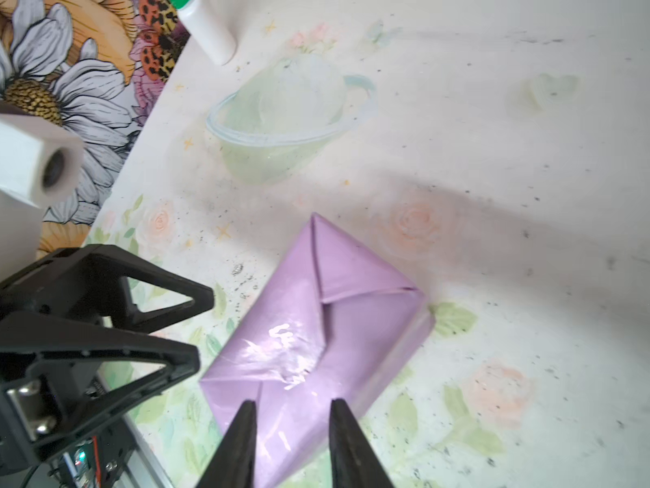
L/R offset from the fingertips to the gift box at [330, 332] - 2.3 centimetres right
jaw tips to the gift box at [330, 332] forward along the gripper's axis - 5.5 centimetres
